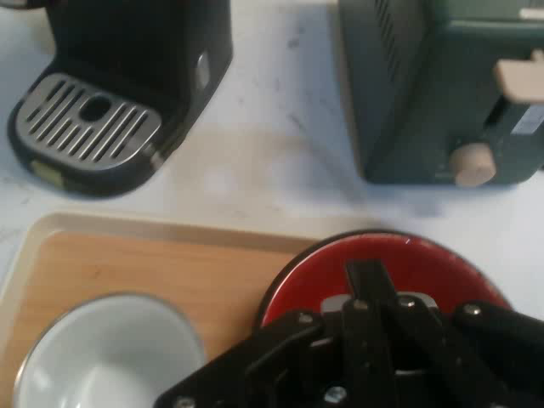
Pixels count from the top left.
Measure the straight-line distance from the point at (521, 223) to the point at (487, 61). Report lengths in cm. Best guess: 15.6 cm.
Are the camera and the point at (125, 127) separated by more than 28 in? no
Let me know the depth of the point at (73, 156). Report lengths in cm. Estimated at 35.0 cm.
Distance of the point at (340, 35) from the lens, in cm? About 46.6 cm.
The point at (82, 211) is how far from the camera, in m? Roughly 0.351 m from the viewpoint.
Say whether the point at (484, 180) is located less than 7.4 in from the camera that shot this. no
